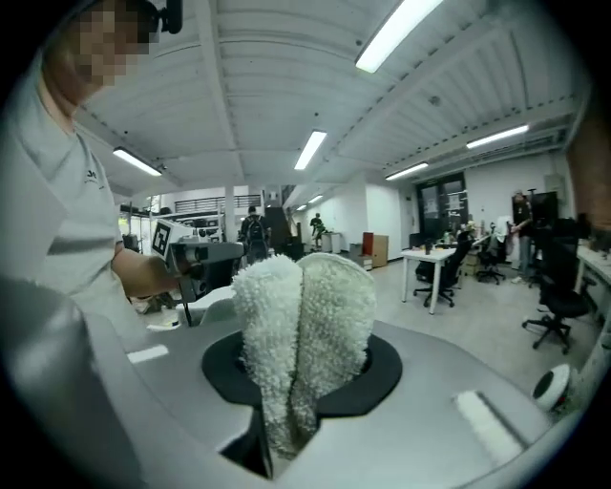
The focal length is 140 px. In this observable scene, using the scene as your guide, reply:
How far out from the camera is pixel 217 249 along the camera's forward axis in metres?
0.203

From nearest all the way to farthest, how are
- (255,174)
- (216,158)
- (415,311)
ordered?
1. (415,311)
2. (216,158)
3. (255,174)

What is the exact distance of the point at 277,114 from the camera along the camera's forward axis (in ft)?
5.543

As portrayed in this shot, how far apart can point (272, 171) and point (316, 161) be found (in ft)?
4.068

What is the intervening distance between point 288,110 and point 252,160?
1.681 meters

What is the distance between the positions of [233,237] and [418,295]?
4392 millimetres

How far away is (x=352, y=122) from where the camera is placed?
192.9cm

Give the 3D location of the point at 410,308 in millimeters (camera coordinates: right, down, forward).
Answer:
(1449, 982, 1639)

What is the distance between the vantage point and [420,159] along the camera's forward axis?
2.699m

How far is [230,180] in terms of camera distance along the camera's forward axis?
3661mm

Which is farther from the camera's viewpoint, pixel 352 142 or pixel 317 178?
pixel 317 178

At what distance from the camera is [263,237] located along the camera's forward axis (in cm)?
269.0

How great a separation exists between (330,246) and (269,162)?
3378 millimetres

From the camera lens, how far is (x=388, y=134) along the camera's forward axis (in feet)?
7.090

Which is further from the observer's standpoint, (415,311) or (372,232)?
(372,232)

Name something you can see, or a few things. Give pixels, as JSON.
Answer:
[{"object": "fluffy cloth", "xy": [306, 325]}]

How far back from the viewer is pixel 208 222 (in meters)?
3.185

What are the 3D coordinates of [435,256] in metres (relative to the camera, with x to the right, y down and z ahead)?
(1.585, 0.230, 1.406)
